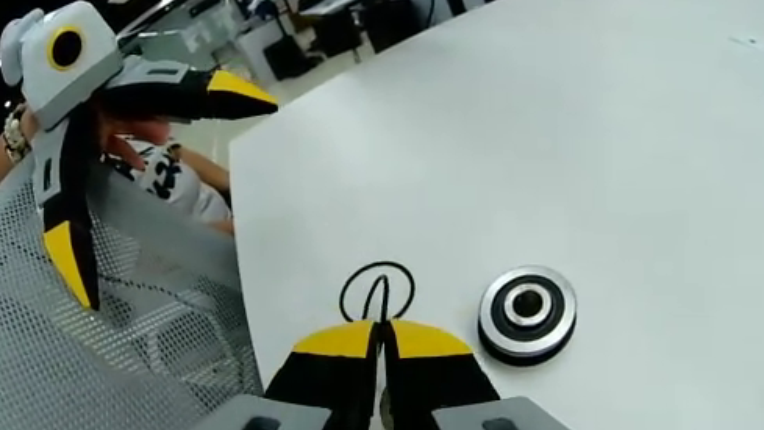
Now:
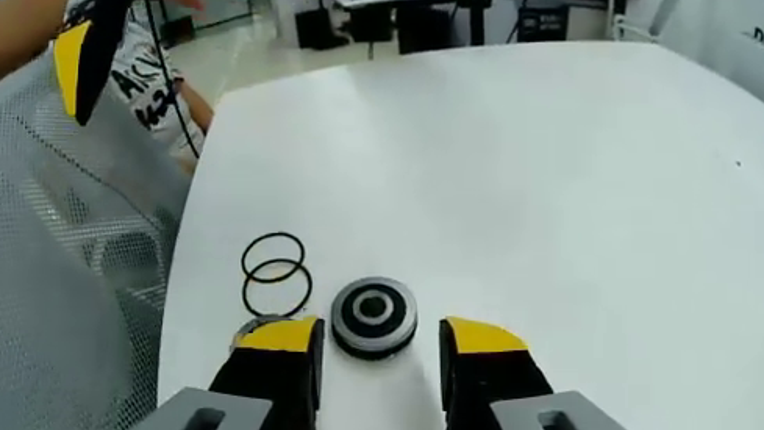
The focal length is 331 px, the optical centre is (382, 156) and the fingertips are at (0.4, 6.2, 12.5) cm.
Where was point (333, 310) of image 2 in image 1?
[479, 311]
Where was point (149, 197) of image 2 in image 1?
[186, 273]
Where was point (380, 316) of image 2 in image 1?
[537, 314]
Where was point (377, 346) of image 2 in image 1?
[531, 350]
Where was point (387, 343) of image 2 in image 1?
[545, 344]
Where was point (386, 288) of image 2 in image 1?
[535, 278]
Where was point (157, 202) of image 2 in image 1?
[196, 275]
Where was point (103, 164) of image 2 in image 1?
[126, 260]
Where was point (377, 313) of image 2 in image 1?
[533, 311]
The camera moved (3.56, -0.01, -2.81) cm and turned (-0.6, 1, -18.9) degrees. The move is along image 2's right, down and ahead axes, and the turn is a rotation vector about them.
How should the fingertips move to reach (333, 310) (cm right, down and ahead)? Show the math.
Same point in image 1: (479, 311)
Lens distortion: too large to triangulate
Depth ≈ 14.6 cm
Right of the camera ≈ -2.4 cm
Down from the camera ≈ 7.4 cm
Offset = (right, down, depth) - fingertips = (-2.4, 7.4, 14.6) - (0.4, 6.2, 12.5) = (-2.8, 1.2, 2.1) cm
Would the fingertips close on that exact spot? no
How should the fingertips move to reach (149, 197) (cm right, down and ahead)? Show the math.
Same point in image 1: (186, 273)
Lens distortion: too large to triangulate
Depth ≈ 23.4 cm
Right of the camera ≈ -20.2 cm
Down from the camera ≈ 3.6 cm
Offset = (right, down, depth) - fingertips = (-20.2, 3.6, 23.4) - (0.4, 6.2, 12.5) = (-20.6, -2.6, 10.9) cm
Would the fingertips close on that exact spot? no
